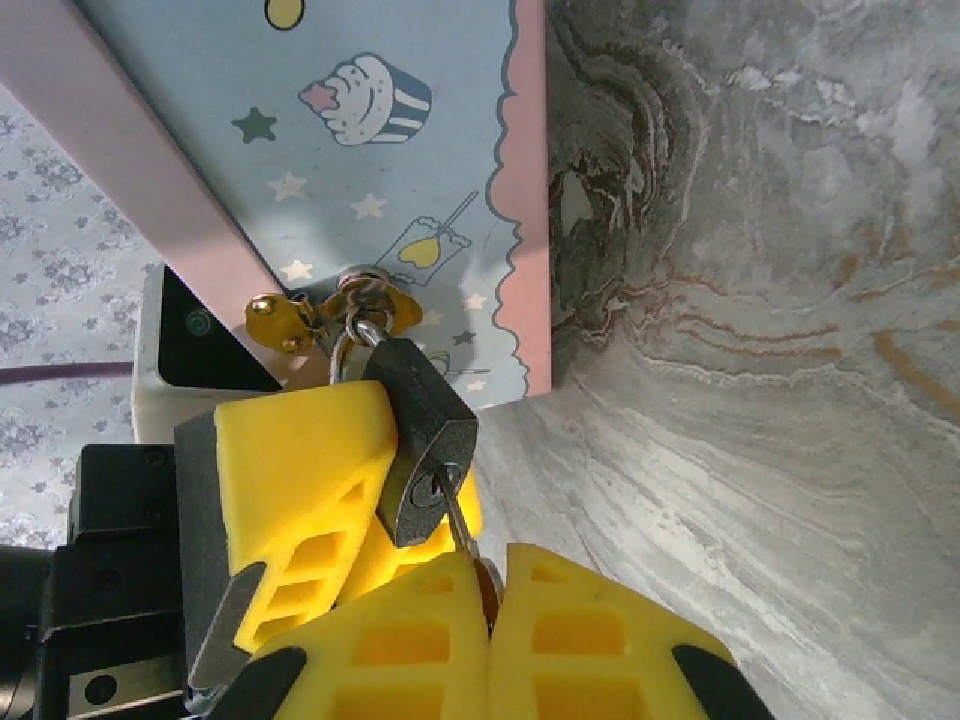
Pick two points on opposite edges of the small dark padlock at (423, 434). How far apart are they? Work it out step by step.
Physical size ≈ 3.8 cm
Edge pixels: (413, 342), (434, 529)
Apparent size = √((434 - 413)² + (529 - 342)²) = 188 px
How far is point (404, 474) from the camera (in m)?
0.107
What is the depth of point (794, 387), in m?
0.097
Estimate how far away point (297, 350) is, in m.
0.136
